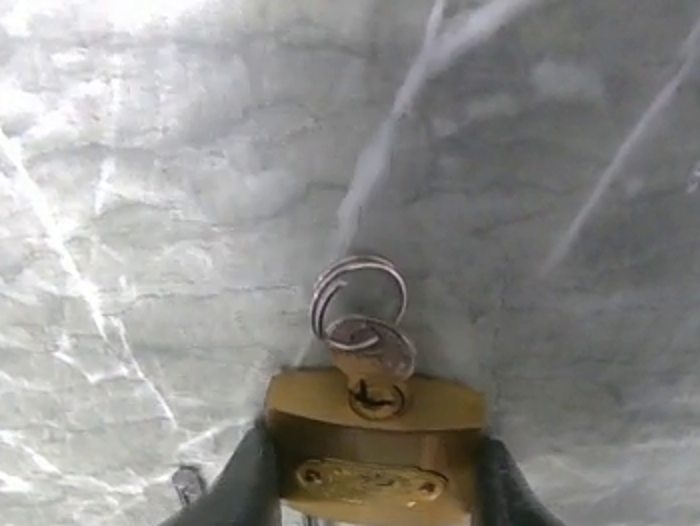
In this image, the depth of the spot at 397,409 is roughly 5 inches.
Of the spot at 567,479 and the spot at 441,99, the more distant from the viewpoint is the spot at 567,479.
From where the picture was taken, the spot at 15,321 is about 5 inches away.
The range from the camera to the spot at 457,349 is 5 inches.
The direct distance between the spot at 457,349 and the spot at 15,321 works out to 3 inches.
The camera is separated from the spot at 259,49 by 4 inches.
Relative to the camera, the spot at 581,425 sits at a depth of 5 inches.
